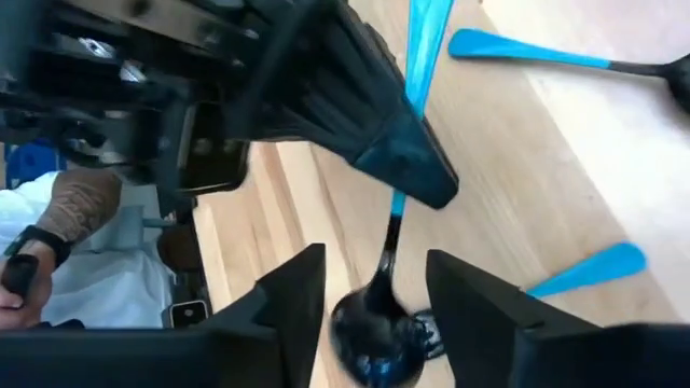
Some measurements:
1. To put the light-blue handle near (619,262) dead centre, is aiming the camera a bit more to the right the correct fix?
yes
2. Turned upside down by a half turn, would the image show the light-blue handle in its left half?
yes
